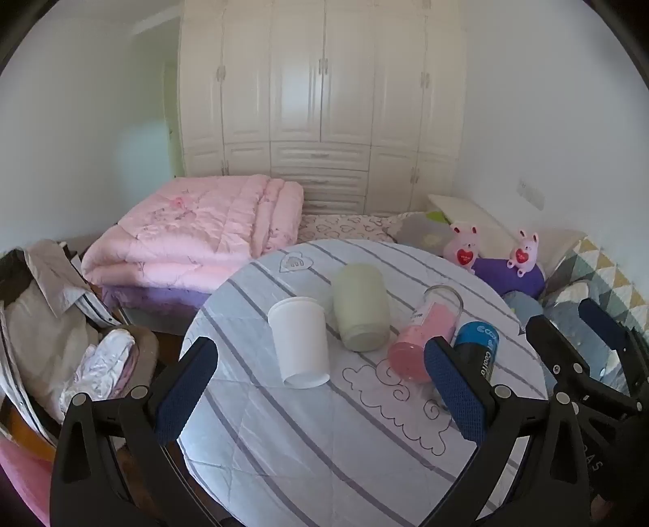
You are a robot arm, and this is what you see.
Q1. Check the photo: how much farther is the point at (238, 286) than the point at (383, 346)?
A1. around 9 centimetres

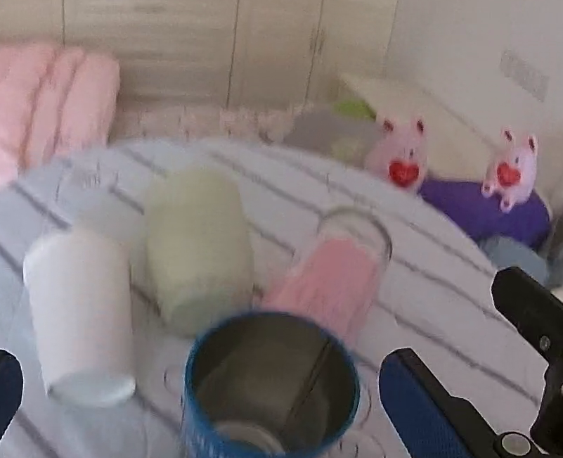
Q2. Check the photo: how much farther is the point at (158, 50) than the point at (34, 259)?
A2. around 156 centimetres

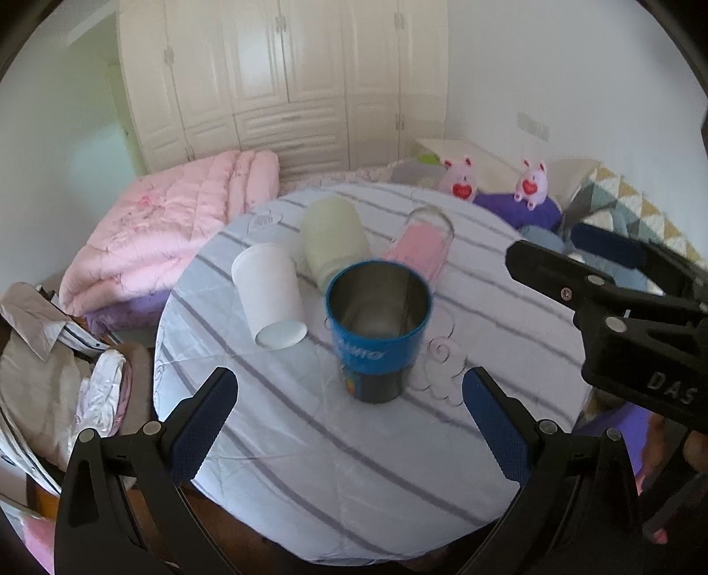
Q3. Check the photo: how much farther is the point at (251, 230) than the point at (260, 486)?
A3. around 24 centimetres

